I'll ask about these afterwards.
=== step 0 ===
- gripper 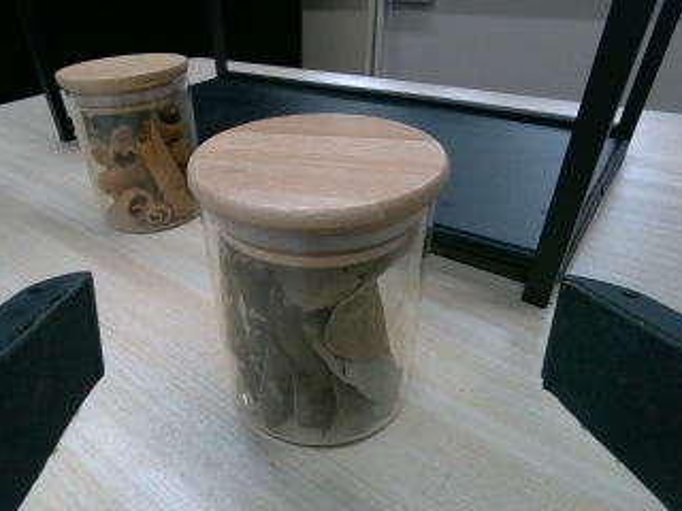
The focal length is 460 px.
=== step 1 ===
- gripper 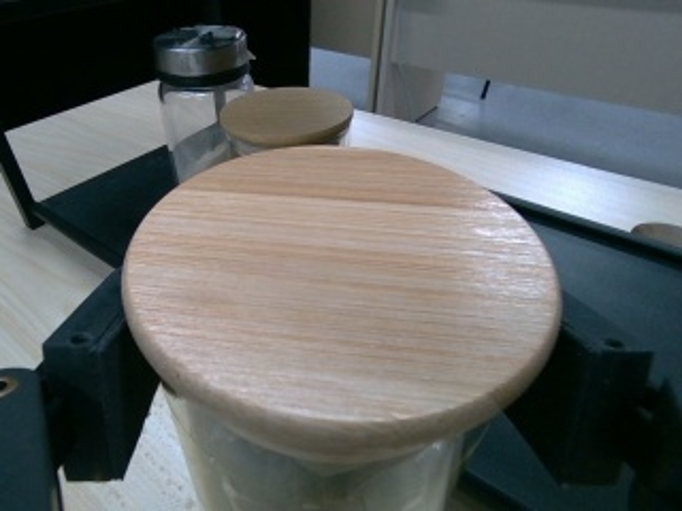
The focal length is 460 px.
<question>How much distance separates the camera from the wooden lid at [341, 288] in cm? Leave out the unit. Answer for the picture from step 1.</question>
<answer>6.9</answer>
